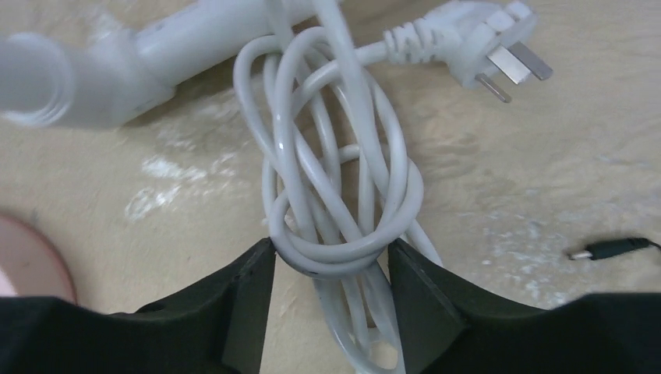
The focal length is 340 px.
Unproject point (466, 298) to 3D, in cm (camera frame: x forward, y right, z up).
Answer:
(8.3, 3.2, -2.6)

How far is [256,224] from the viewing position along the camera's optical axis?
174 millimetres

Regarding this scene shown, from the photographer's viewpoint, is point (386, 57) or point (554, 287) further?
point (554, 287)

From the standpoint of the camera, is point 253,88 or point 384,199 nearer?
point 384,199

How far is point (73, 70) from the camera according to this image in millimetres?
123

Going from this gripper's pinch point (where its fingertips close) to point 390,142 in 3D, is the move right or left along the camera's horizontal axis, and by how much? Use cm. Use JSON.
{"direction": "right", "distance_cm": 2.5}

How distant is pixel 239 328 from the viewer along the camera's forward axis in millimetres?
87

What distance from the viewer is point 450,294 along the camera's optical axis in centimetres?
8.5

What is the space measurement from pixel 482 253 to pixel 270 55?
142mm

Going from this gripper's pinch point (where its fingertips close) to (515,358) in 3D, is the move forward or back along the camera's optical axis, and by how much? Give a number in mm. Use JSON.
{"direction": "back", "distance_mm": 100}

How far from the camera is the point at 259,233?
175mm

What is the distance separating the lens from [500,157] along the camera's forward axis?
165 millimetres

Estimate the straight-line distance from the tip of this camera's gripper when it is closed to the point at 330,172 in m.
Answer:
0.04

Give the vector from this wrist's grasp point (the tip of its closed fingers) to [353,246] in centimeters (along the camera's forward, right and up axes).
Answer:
(-1.4, 0.9, 0.4)

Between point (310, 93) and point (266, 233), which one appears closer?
point (310, 93)

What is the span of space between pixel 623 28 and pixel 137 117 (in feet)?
0.78

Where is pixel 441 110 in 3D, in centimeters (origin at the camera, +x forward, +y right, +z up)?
(16.3, 5.1, 3.9)

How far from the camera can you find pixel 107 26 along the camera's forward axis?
6.51 inches

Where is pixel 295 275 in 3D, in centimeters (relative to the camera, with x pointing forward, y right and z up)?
(17.7, -2.1, -4.4)

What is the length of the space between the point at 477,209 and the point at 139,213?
174 mm

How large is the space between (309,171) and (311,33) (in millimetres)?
57

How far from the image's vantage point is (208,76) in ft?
0.55

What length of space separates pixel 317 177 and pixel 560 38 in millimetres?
132

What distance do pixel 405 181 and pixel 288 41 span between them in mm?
81

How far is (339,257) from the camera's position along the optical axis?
134 mm
